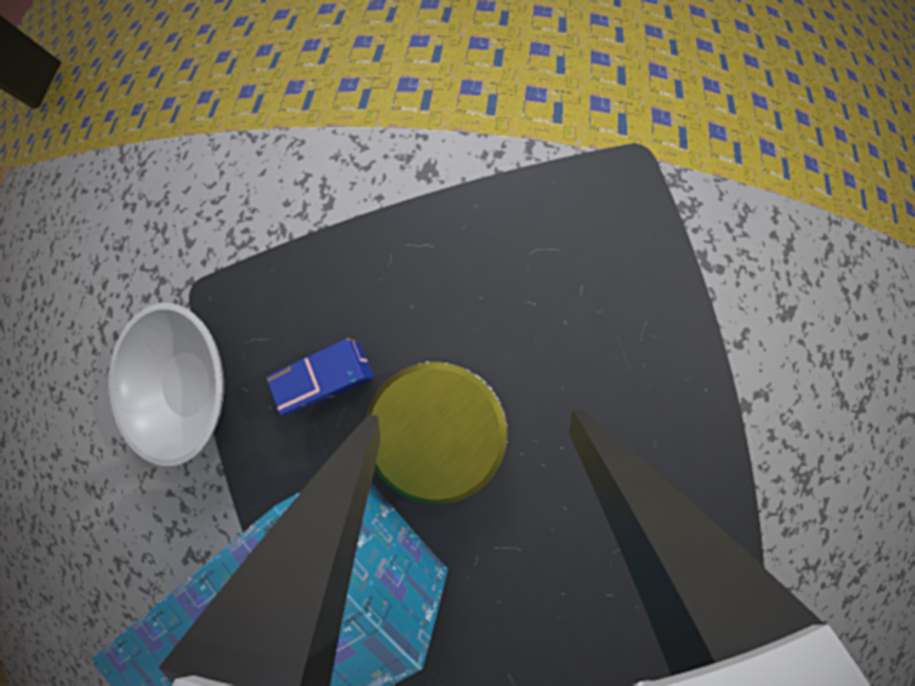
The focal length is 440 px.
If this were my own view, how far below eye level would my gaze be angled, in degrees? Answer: 83
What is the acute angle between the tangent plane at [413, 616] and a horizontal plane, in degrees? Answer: 90
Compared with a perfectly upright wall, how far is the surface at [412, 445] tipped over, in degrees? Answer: 90
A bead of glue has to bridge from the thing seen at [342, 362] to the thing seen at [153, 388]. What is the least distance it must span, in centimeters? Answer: 3.2
